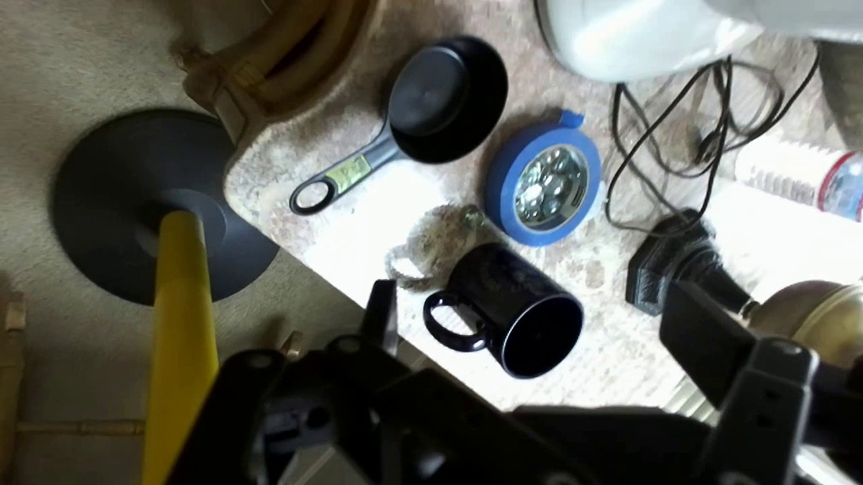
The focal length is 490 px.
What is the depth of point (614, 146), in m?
0.470
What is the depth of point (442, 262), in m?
0.440
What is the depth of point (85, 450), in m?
0.865
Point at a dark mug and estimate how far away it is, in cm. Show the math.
Location: (534, 339)
Opposite edges: (449, 278), (563, 358)
Size in pixels = √((563 - 449)² + (358 - 278)²) = 139 px
True size ≈ 11.9 cm
Depth = focal length · true size / size in pixels = 490 · 11.9 / 139 = 41.9 cm
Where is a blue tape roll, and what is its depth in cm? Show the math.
Location: (543, 135)
Opposite edges: (485, 209), (599, 158)
Size in pixels = √((599 - 485)² + (209 - 158)²) = 125 px
True size ≈ 11.0 cm
Depth = focal length · true size / size in pixels = 490 · 11.0 / 125 = 43.1 cm
